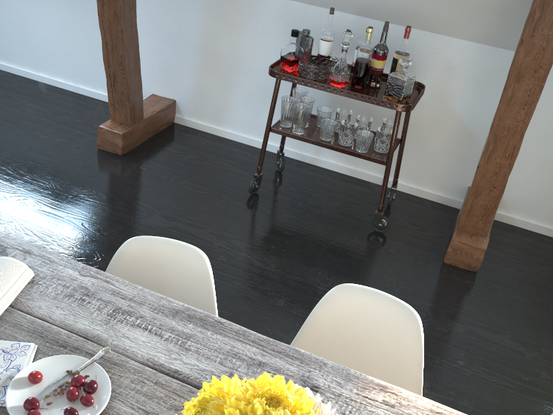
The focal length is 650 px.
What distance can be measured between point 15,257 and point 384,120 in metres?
2.31

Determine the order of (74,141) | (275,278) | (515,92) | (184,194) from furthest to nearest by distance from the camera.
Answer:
(74,141)
(184,194)
(275,278)
(515,92)

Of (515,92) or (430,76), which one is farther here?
(430,76)

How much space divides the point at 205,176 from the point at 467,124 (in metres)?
1.50

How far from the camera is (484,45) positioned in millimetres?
3413

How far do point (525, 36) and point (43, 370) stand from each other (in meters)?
2.25

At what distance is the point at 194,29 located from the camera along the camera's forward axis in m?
4.00

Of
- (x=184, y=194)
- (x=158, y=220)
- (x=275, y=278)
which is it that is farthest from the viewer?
(x=184, y=194)

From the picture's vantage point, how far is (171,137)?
13.7 ft

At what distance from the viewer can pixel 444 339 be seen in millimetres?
2842

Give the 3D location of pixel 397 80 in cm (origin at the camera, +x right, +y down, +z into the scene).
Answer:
(57, -60, 313)

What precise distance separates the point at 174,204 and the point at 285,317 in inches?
39.6

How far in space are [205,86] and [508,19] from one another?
6.09 feet

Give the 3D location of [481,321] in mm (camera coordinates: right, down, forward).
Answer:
(930, 516, 2986)

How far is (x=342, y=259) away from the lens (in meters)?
3.25

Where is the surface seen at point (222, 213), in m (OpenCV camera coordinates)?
(-0.29, 0.03, 3.47)

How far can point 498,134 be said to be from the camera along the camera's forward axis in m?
2.98

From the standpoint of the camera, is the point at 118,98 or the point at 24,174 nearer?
the point at 24,174

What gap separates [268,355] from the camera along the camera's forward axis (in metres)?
1.50

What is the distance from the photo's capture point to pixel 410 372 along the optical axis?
1.71 meters

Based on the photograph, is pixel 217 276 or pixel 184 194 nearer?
pixel 217 276

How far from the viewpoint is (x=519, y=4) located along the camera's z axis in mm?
3052

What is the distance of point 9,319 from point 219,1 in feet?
9.21
